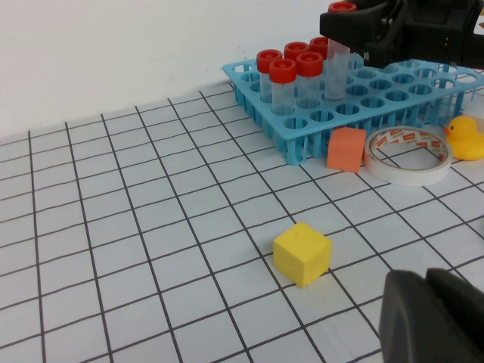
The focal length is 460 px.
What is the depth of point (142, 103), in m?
0.669
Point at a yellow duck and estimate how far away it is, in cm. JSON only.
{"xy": [463, 137], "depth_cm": 50.9}
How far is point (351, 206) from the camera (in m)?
0.469
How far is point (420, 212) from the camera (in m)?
0.457
